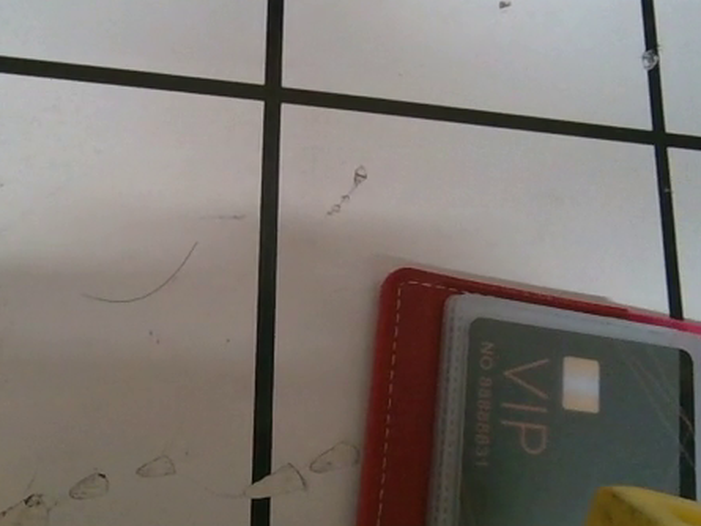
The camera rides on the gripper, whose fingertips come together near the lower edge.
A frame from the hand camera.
**Relative to my gripper, is the card holder at x=399, y=474 on the left or the right?**
right

**What's the depth to the card holder at x=399, y=474 in m?**
0.123 m

